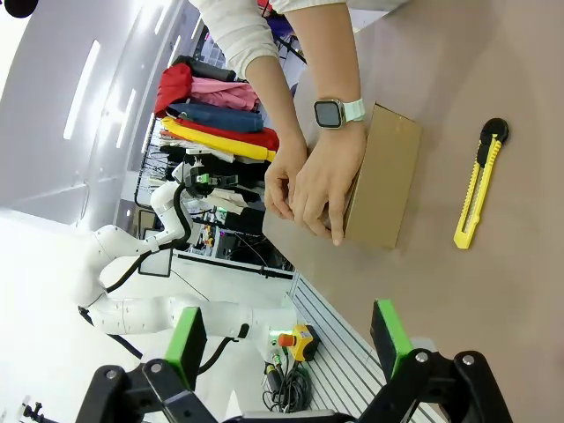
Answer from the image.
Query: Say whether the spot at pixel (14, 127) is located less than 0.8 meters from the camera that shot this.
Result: No
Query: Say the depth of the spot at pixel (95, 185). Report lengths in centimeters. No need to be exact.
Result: 427 centimeters, roughly.
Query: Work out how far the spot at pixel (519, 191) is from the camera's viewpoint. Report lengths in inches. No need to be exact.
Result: I'd say 10 inches.
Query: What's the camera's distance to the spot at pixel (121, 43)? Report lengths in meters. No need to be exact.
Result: It's roughly 3.51 meters from the lens.
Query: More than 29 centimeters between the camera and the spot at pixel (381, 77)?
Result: Yes
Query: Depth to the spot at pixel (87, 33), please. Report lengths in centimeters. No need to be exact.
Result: Estimated at 246 centimeters.
